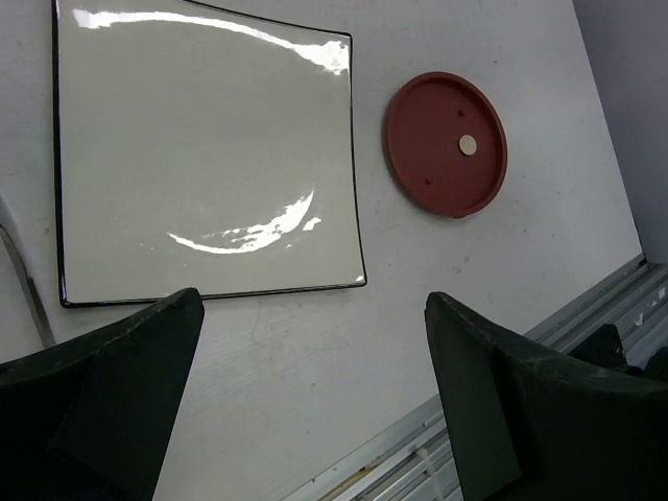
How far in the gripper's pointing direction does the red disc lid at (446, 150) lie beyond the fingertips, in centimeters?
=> The red disc lid at (446, 150): 26.0 centimeters.
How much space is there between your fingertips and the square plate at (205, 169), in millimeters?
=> The gap is 181 millimeters.
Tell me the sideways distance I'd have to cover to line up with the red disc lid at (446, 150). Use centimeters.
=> For the red disc lid at (446, 150): 12.4 centimeters right.
